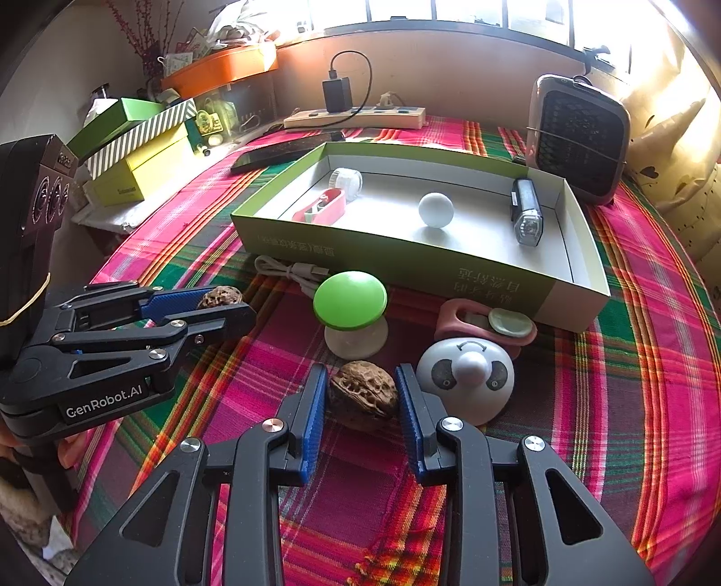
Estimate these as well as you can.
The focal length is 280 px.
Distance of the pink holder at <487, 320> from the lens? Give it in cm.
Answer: 12 cm
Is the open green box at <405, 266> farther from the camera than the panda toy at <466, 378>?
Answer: yep
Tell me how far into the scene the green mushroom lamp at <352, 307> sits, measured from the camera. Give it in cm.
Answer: 12 cm
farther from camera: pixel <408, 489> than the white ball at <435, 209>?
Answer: nope
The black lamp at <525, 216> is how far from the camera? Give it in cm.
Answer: 16 cm
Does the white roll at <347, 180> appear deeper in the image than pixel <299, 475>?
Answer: yep
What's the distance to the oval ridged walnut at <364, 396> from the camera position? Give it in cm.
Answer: 10 cm
